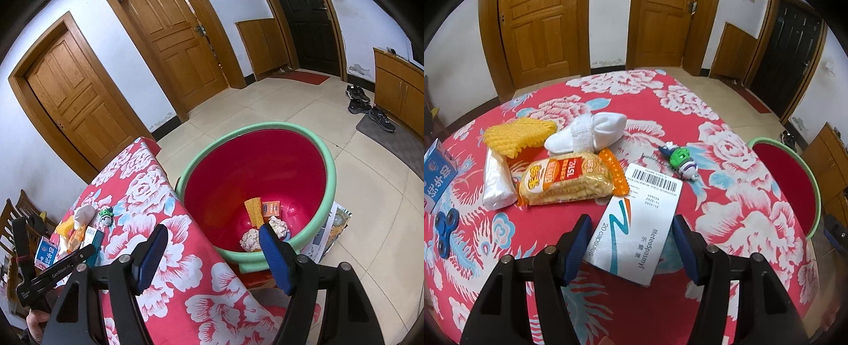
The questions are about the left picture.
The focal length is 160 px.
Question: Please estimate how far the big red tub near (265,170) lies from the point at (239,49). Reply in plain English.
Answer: About 196 cm.

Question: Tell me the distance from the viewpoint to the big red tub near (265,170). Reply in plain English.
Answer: Close to 36 cm.

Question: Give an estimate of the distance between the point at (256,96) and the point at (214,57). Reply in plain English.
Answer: Roughly 86 cm.

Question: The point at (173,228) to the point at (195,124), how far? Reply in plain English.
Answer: Looks like 160 cm.

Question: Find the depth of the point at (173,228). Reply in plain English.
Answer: 18 cm.

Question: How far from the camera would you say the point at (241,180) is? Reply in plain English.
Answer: It's 38 cm away.

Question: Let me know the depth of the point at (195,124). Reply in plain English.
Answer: It's about 162 cm away.

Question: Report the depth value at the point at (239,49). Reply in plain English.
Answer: 146 cm, roughly.

